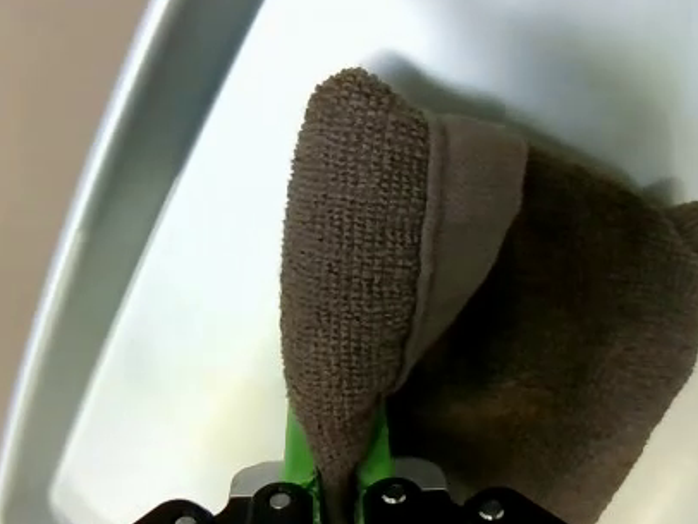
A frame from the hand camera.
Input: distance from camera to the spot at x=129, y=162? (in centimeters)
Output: About 16.7 cm.
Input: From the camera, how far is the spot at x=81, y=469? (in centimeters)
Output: About 25.1 cm.
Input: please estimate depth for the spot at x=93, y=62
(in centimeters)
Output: About 17.0 cm.
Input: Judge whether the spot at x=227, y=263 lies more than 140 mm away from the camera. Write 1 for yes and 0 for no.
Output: 1
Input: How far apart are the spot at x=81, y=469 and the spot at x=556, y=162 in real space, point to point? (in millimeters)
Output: About 230 mm.
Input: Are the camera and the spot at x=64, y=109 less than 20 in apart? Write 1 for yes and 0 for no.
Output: 1
